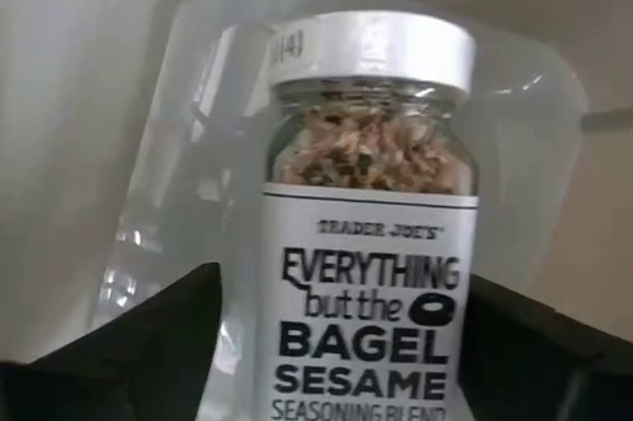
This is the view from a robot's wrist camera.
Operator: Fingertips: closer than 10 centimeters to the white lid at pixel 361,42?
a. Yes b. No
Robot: a
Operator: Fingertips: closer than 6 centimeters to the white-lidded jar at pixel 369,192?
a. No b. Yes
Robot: b
